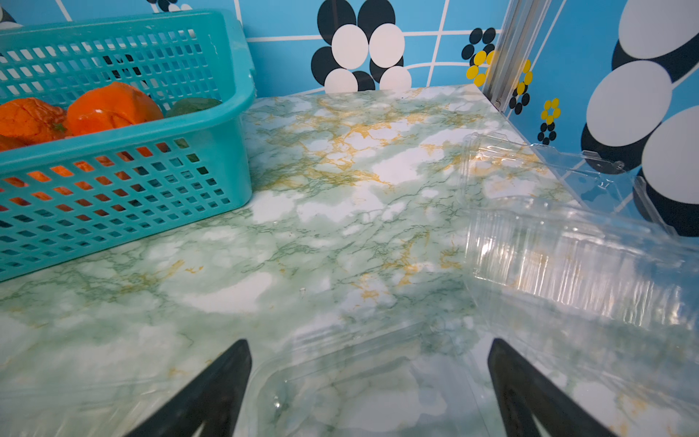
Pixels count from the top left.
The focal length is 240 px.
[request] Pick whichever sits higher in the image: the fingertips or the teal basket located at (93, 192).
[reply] the teal basket located at (93, 192)
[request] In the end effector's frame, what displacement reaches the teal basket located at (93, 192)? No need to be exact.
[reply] 19 centimetres left; 3 centimetres up; 9 centimetres forward
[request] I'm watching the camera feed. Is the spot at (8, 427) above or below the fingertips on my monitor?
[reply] below
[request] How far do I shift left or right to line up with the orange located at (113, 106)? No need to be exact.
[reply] 25 centimetres left
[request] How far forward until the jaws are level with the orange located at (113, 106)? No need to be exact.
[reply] 19 centimetres
